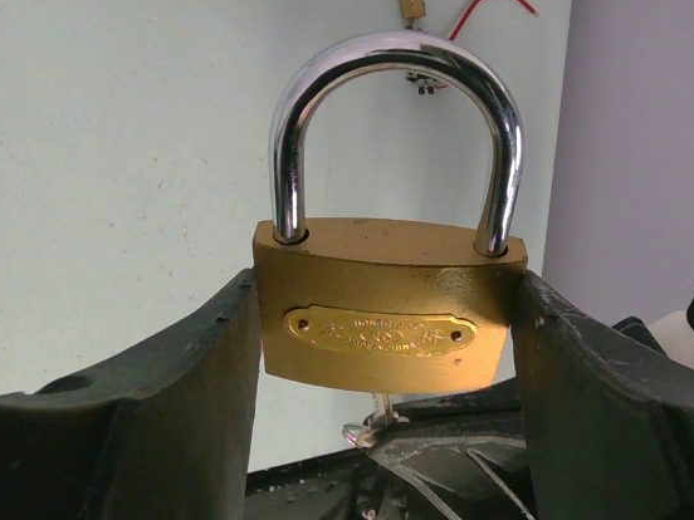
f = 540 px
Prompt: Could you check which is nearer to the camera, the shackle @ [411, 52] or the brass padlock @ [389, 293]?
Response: The shackle

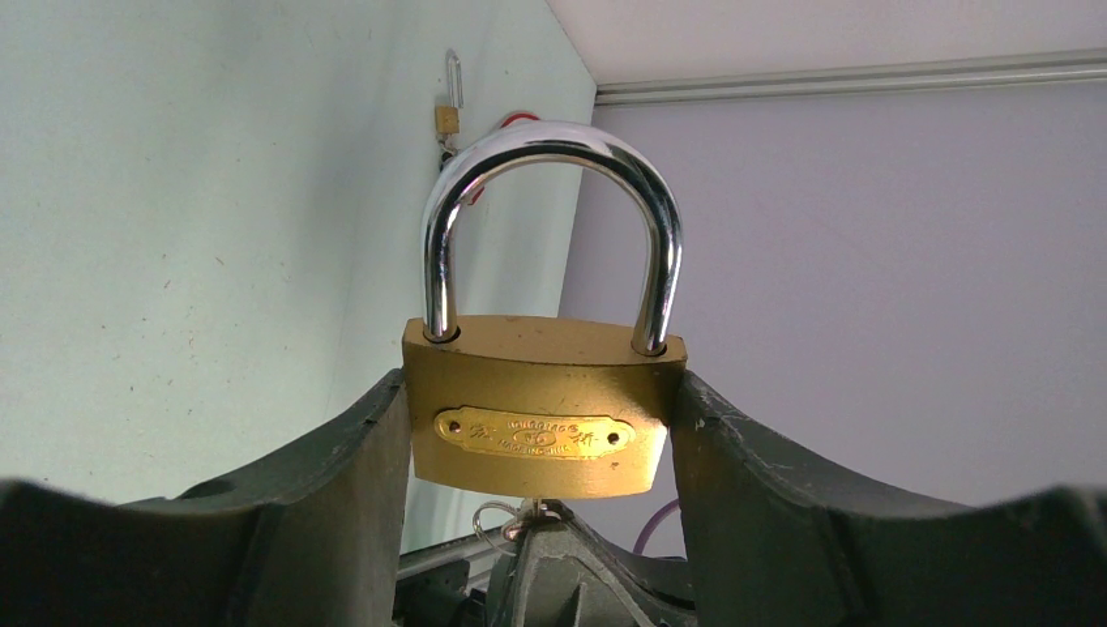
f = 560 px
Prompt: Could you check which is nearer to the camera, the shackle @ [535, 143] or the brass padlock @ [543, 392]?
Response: The shackle

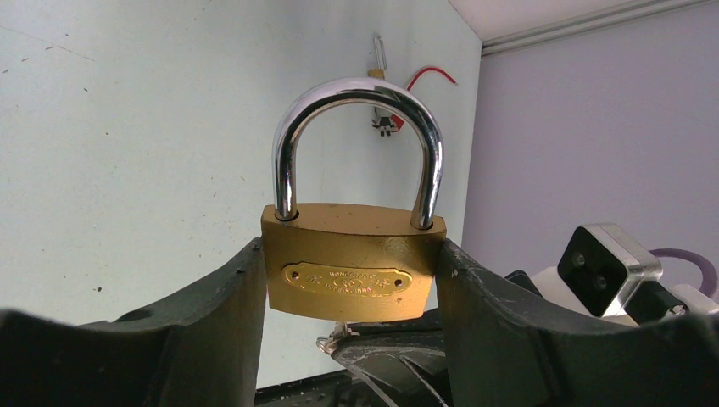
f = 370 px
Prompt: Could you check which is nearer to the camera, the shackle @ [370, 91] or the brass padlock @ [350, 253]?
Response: The shackle

